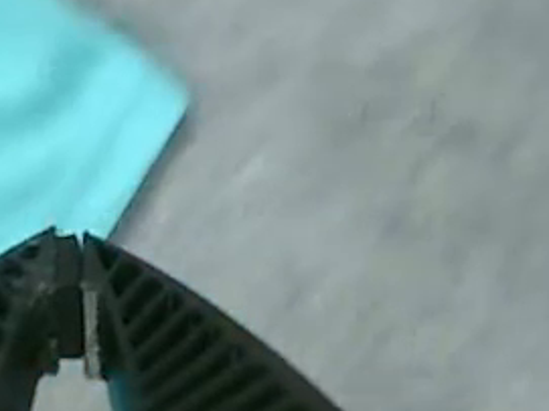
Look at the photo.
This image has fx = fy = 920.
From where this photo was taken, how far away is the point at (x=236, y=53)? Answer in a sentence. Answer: The point at (x=236, y=53) has a depth from the camera of 24.5 cm.
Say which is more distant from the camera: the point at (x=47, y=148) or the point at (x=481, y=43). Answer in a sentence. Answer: Given the point at (x=47, y=148) and the point at (x=481, y=43), the farther one from the lens is the point at (x=481, y=43).
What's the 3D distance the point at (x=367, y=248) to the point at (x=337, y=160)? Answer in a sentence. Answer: The vector from the point at (x=367, y=248) to the point at (x=337, y=160) has a length of 2.8 cm.
